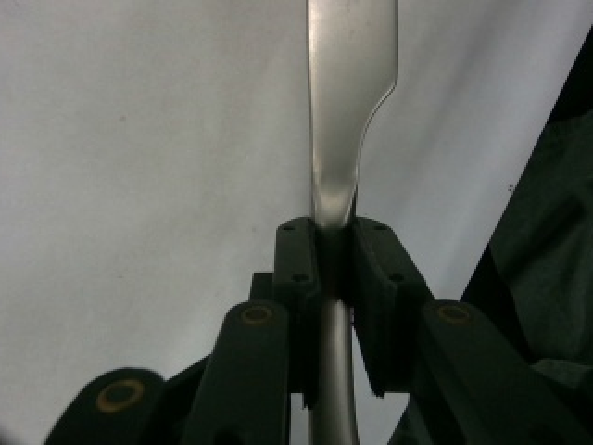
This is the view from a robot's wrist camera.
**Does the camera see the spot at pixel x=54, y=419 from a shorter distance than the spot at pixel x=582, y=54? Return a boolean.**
True

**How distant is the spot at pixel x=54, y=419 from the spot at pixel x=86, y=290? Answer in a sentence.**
The distance from the spot at pixel x=86, y=290 to the spot at pixel x=54, y=419 is 4.5 cm.

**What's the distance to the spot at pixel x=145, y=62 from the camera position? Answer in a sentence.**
The picture puts the spot at pixel x=145, y=62 at a depth of 13.2 cm.

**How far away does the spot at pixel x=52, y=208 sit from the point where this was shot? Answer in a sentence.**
The spot at pixel x=52, y=208 appears at a camera distance of 12.9 cm.

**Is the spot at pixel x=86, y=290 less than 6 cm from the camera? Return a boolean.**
False

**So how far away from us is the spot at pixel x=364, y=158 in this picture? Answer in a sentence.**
In this image, the depth of the spot at pixel x=364, y=158 is roughly 15.1 cm.

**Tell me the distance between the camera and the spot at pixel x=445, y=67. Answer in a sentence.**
Measured from the camera, the spot at pixel x=445, y=67 is 15.6 cm away.

